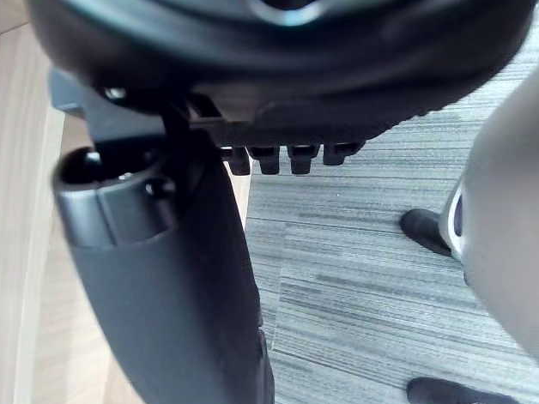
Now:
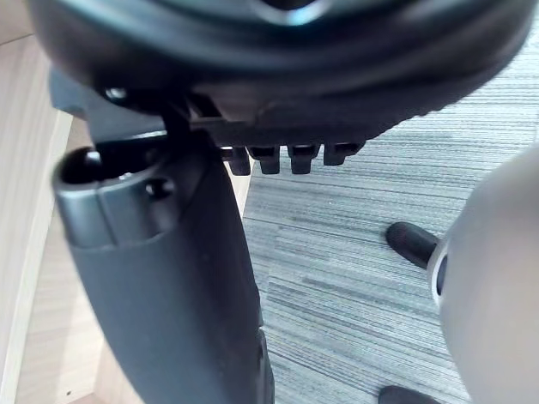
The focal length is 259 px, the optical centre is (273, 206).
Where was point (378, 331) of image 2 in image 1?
[400, 323]
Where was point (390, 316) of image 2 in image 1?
[411, 306]
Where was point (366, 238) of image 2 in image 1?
[379, 229]
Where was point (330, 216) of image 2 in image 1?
[339, 209]
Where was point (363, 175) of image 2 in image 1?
[371, 163]
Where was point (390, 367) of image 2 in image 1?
[416, 358]
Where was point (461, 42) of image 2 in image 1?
on the gripper
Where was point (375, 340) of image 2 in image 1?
[398, 333]
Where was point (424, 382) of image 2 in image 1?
[451, 370]
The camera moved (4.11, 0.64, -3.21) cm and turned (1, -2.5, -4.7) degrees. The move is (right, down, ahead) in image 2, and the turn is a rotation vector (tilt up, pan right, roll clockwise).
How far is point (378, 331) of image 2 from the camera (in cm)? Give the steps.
In image 1: (400, 323)
Lens distortion: small
Without the rotation = (400, 323) rotated by (-1, 2.5, 4.7) degrees = (405, 342)
Parallax in x = 405 − 378 = 27 px
Pixels from centre = 405 − 273 = 132 px
Depth = (focal length × move right − pixels from centre × move ahead) / parallax = (259 × 4.11 − 132 × (-3.21)) / 27 = (1064.49 − (-423.72)) / 27 = 1488.21 / 27 = 55.1 cm
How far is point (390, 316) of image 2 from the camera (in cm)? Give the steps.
In image 1: (411, 306)
Lens distortion: small
Without the rotation = (411, 306) rotated by (-1, 2.5, 4.7) degrees = (418, 326)
Parallax in x = 418 − 390 = 28 px
Pixels from centre = 418 − 273 = 145 px
Depth = (focal length × move right − pixels from centre × move ahead) / parallax = (259 × 4.11 − 145 × (-3.21)) / 28 = (1064.49 − (-465.45)) / 28 = 1529.94 / 28 = 54.6 cm
